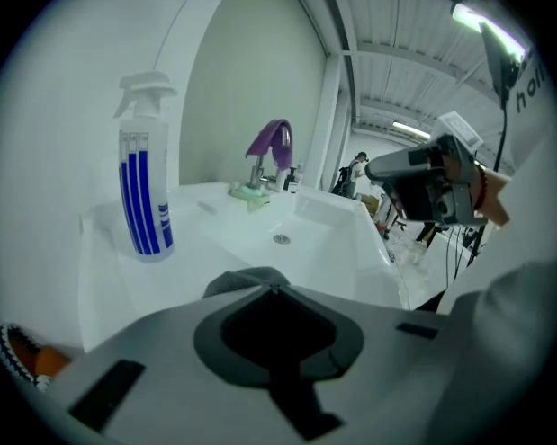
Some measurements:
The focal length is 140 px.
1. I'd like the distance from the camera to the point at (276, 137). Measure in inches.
About 14.4in from the camera.
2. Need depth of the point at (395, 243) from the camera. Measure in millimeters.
About 2409mm from the camera.
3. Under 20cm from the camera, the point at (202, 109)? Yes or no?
No
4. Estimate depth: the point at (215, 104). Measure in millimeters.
Around 429mm.
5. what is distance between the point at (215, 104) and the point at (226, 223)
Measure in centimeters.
52.0cm or so.
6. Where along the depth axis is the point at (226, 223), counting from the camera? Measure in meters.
Roughly 0.353m.
